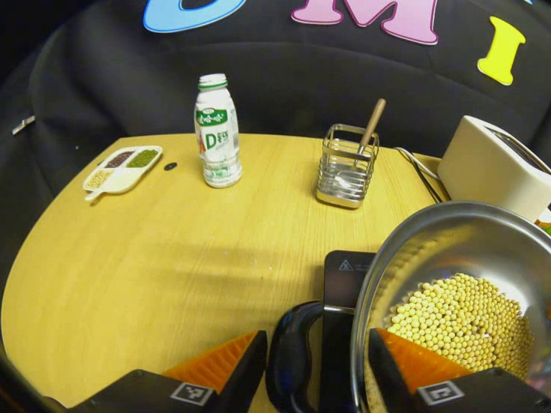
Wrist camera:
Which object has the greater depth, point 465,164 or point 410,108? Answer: point 410,108
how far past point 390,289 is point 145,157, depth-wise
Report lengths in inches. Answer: 11.7
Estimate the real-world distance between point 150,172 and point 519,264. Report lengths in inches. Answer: 25.2
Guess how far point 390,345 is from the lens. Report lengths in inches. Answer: 3.8
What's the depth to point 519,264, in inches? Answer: 6.3
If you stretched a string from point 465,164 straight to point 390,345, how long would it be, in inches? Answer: 15.1
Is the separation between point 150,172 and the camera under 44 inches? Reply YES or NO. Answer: YES.
